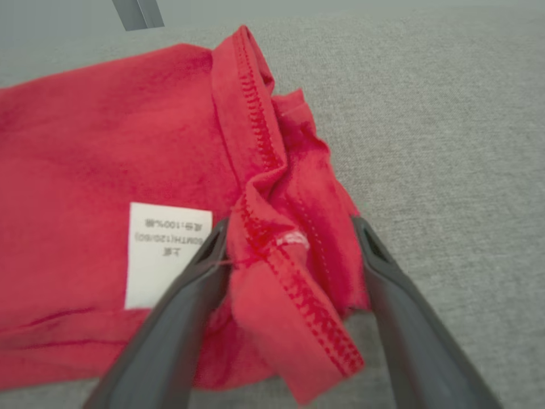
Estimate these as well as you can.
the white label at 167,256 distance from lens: 3.5 inches
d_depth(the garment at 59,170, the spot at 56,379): 0.8 inches
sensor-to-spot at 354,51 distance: 7.5 inches
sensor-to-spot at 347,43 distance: 7.8 inches
